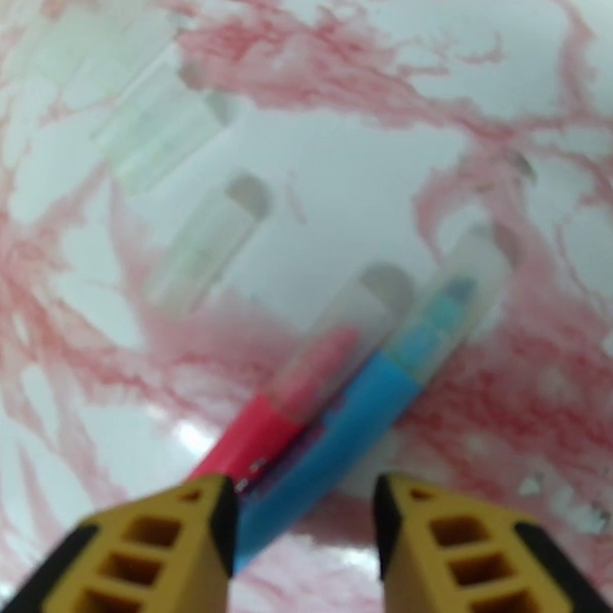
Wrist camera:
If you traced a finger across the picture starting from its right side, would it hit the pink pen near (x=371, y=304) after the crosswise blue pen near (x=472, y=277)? yes
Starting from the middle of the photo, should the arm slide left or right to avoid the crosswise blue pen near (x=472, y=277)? left
